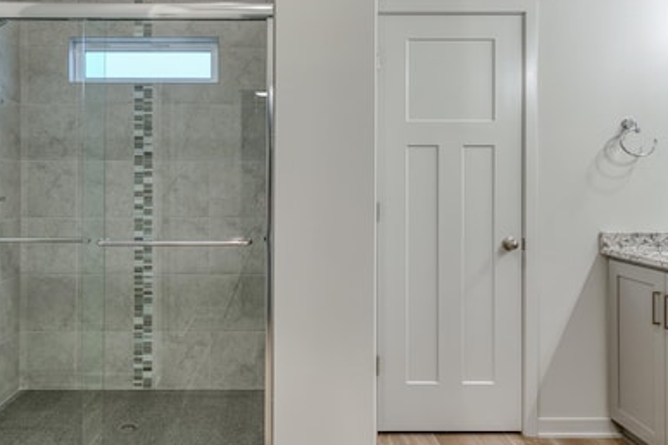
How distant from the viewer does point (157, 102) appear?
2.62 meters

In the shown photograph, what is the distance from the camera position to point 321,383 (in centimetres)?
252

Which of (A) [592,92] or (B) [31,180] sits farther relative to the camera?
(A) [592,92]

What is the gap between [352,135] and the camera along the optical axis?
8.22 feet

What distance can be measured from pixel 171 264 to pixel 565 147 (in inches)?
77.4

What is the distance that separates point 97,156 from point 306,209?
90cm

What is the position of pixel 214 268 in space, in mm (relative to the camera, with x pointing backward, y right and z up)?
(-2698, -504, -193)

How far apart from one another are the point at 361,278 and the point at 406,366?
0.89m

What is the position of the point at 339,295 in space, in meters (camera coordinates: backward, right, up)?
(-2.52, 0.02, -0.28)

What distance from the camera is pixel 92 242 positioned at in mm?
2626

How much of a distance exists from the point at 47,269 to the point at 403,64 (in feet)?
6.21

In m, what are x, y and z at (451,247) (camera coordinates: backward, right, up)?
(-3.21, 0.57, -0.12)

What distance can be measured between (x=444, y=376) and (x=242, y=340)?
112 cm

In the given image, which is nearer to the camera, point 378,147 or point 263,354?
point 263,354

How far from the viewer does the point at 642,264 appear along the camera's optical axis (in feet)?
9.55

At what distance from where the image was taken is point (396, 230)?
10.5 ft

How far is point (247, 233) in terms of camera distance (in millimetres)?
2647

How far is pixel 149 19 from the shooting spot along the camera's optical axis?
2549 mm

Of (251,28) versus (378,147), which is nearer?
(251,28)

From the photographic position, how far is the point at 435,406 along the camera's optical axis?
3.24 metres

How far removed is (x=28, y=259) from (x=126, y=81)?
86 centimetres
